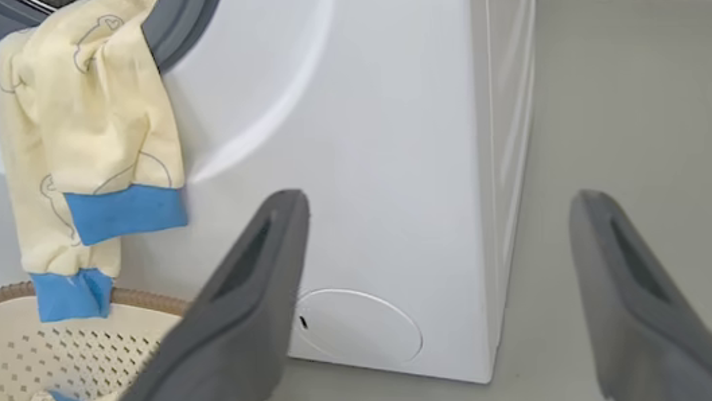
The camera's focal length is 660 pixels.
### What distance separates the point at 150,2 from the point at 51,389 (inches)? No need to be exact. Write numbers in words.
fourteen inches

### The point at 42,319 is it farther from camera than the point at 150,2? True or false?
true

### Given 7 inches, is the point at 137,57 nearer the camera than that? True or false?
false

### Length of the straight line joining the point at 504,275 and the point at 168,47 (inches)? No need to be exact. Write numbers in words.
twelve inches

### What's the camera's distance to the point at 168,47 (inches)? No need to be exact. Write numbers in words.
sixteen inches

